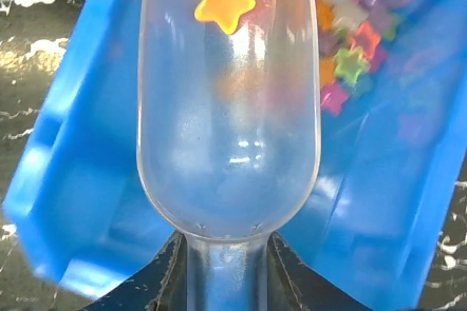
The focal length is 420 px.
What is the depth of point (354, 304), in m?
0.083
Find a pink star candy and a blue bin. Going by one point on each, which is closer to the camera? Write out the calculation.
Pink star candy: pixel (333, 97), depth ≈ 25.9 cm
Blue bin: pixel (451, 51), depth ≈ 19.4 cm
Compare the depths: 19.4 < 25.9
Closer to the camera: blue bin
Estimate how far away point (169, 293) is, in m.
0.090
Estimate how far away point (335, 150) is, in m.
0.265
